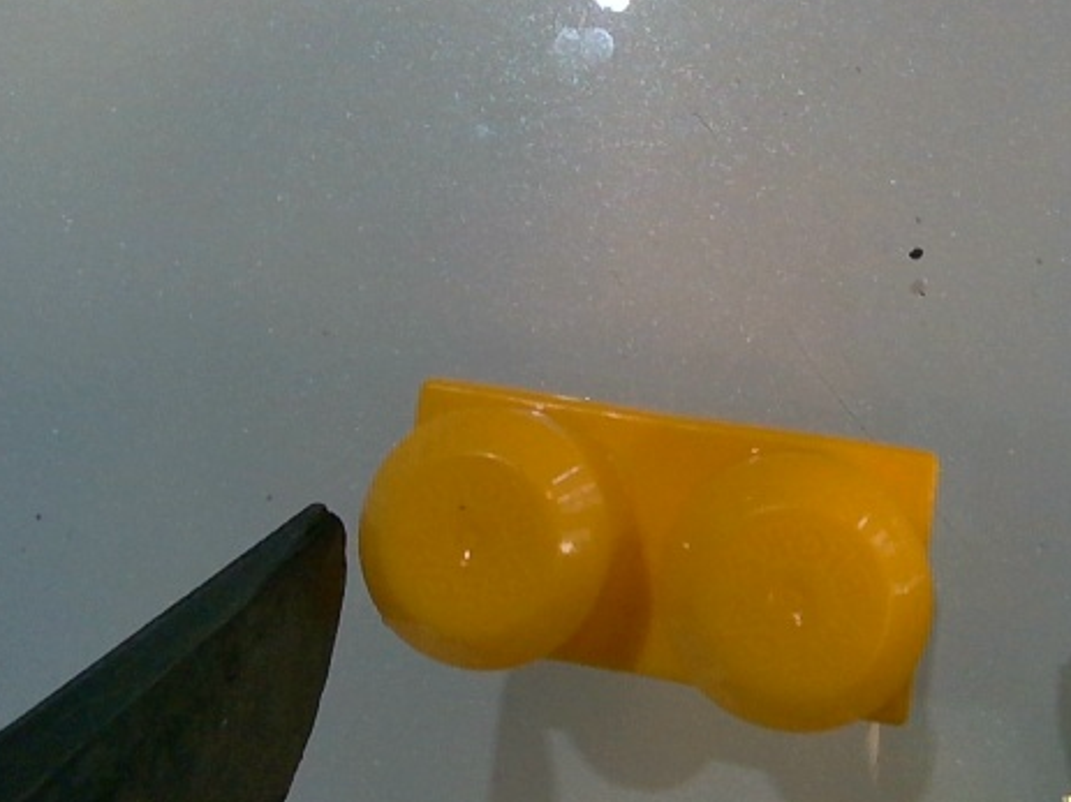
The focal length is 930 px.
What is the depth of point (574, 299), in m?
0.152
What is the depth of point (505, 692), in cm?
14.7
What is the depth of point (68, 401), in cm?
16.2
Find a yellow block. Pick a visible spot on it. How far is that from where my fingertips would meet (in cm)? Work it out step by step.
Where the fingertips would meet: pixel (715, 544), depth: about 10.2 cm
Yellow block: pixel (648, 558), depth: about 10.0 cm
Forward = object depth - fingertip depth = 10.0 - 10.2 = -0.2 cm
Right of the fingertips: about -0.7 cm
Down from the fingertips: about 0.1 cm
Straight-line distance = sqrt(forward^2 + right^2 + down^2) = sqrt((-0.2)^2 + (-0.7)^2 + 0.1^2) = 0.7 cm
